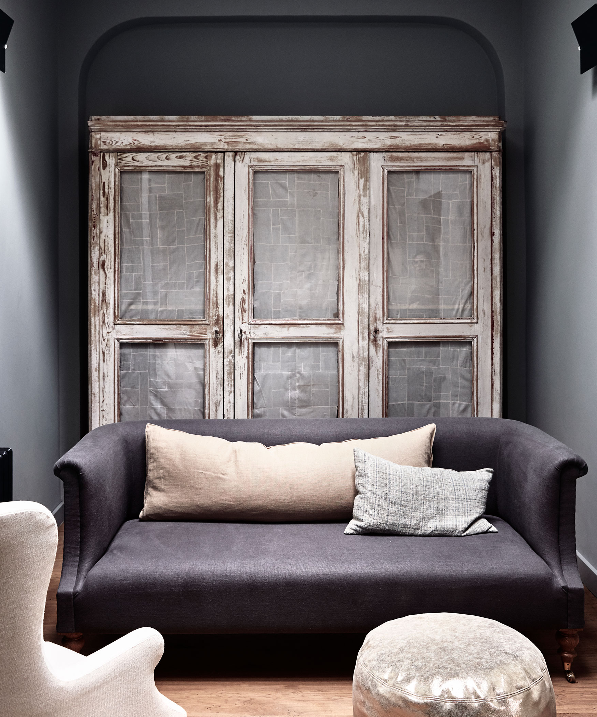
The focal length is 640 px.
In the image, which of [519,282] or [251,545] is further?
[519,282]

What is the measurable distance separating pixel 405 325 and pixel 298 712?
76.8 inches

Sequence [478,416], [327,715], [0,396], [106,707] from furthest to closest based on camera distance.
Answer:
[478,416] → [0,396] → [327,715] → [106,707]

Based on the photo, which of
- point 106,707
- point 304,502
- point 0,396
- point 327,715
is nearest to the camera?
point 106,707

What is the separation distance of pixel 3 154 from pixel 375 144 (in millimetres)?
1730

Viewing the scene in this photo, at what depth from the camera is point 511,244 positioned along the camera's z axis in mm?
3613

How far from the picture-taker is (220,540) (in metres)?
2.08

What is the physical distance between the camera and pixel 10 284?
279 centimetres

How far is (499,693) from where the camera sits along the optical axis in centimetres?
141

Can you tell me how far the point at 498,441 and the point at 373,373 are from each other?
36.2 inches

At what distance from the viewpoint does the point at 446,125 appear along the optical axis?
10.5 feet

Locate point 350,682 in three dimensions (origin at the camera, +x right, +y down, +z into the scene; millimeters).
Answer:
(158, 983, 1921)

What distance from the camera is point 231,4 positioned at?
3.48 meters

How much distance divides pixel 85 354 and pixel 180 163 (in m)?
1.23

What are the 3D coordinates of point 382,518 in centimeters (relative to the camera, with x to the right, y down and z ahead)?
(28, 54, 214)

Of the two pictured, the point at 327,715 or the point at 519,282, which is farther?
the point at 519,282

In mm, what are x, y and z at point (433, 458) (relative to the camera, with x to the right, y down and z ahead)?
(518, 386, 2448)

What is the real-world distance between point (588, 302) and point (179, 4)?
104 inches

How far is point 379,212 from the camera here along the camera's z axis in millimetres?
3227

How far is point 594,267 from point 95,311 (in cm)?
232

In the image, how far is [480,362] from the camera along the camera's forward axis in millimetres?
3238

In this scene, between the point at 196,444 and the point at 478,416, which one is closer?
the point at 196,444

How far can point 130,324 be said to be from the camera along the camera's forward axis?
3.21 metres
